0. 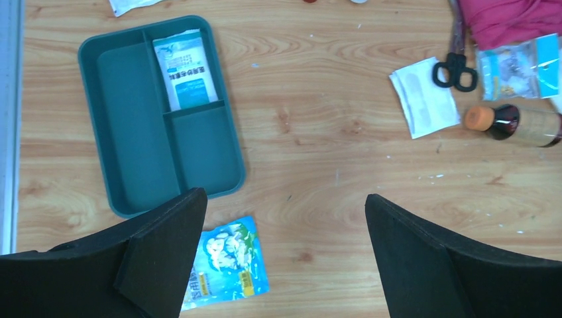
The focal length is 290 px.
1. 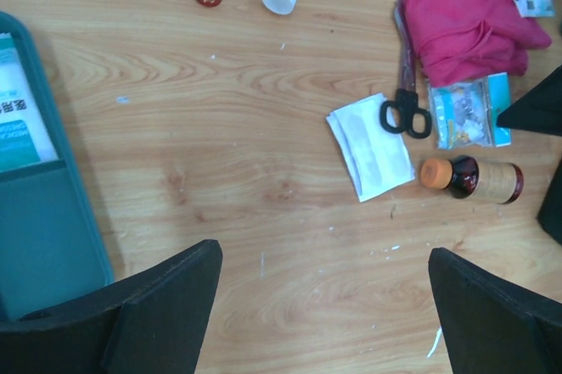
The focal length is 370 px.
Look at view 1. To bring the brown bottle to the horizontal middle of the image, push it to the left.
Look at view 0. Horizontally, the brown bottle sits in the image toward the right.
